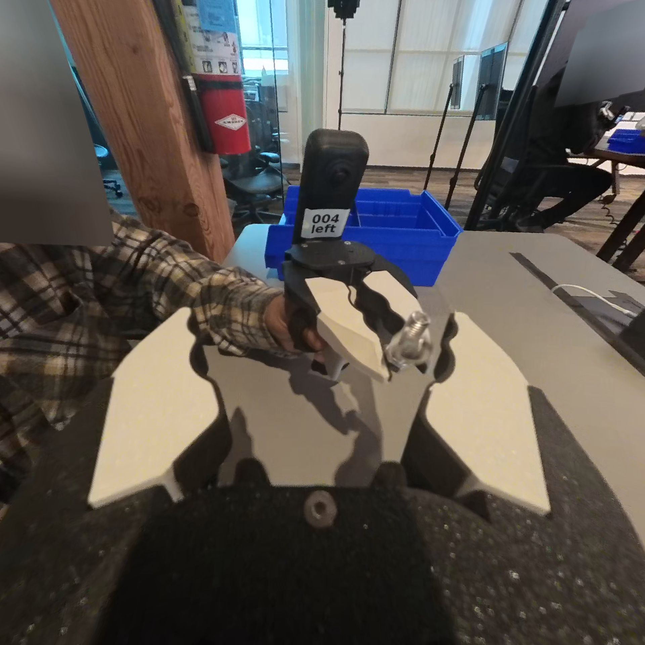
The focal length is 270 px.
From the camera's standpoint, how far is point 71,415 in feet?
0.867

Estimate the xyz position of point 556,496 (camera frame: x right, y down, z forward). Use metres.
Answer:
(0.048, 0.036, 0.055)

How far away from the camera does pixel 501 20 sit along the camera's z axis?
345.4cm

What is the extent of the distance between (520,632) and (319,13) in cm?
486.4

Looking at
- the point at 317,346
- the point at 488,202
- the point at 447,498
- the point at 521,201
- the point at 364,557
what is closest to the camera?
the point at 364,557

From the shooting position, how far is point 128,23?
0.461m

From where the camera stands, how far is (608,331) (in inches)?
15.09

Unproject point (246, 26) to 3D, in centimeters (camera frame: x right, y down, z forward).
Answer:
(-97.0, -377.3, 345.1)

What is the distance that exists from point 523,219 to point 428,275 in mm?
2414

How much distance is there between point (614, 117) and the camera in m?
1.647

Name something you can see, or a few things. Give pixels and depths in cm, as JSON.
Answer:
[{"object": "flat grey table", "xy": [506, 314], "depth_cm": 41.1}]

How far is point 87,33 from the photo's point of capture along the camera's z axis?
0.473 metres

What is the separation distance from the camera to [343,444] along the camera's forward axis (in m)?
0.253

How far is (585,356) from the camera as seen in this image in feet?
1.137

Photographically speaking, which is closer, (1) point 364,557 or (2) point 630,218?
(1) point 364,557

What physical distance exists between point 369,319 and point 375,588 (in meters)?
0.175

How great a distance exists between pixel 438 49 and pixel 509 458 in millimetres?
5380

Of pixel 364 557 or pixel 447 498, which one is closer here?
pixel 364 557
